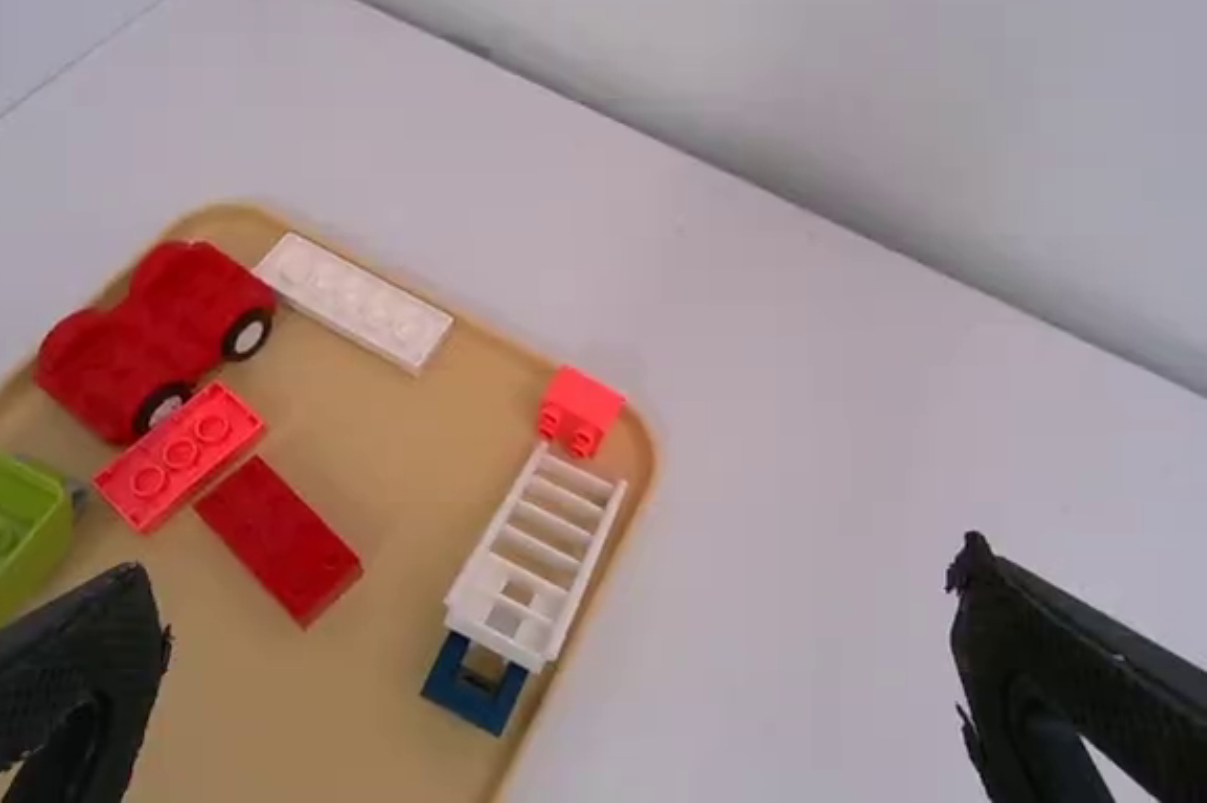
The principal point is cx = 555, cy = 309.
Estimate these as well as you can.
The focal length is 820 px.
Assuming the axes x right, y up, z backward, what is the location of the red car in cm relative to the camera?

(-17.3, -1.2, -35.4)

